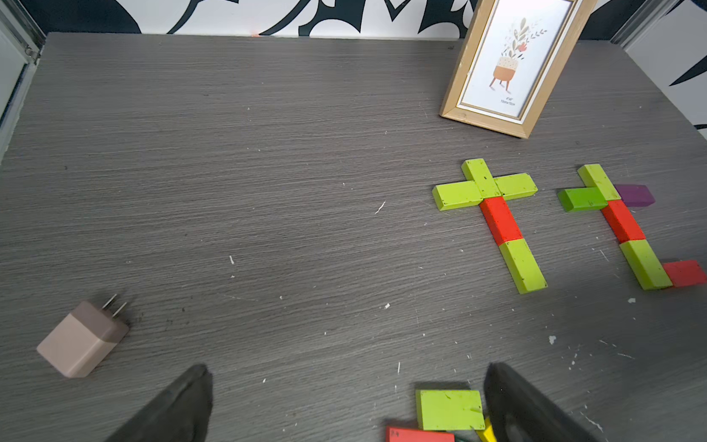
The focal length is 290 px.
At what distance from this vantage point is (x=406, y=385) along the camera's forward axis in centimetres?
28.4

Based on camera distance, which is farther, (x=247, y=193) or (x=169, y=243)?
(x=247, y=193)

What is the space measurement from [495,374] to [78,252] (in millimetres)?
385

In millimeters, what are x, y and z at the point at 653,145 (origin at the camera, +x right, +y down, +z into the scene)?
(528, -124, 522)

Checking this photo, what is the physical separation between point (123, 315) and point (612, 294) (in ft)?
1.823

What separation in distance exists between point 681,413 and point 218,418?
0.474m

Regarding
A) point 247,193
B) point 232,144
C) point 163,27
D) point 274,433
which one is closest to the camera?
point 274,433

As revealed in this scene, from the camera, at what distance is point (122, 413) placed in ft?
0.773

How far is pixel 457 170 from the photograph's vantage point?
418 millimetres

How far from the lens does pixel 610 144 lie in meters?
0.502

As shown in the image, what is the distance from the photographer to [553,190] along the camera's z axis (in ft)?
1.408

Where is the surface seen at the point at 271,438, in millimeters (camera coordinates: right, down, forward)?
(-72, 179, 247)

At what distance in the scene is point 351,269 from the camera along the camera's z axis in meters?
0.327

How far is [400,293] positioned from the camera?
0.323 m

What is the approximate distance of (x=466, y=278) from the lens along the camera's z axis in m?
0.345

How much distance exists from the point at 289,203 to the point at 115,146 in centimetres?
23.2

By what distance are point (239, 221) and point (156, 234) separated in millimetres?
89

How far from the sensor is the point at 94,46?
0.425m

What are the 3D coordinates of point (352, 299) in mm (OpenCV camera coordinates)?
(-2, 80, 311)

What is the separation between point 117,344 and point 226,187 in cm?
18.4

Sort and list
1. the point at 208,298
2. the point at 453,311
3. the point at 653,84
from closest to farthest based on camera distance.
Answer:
the point at 208,298, the point at 453,311, the point at 653,84

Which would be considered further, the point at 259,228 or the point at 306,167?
the point at 306,167

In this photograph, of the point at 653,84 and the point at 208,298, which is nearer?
the point at 208,298
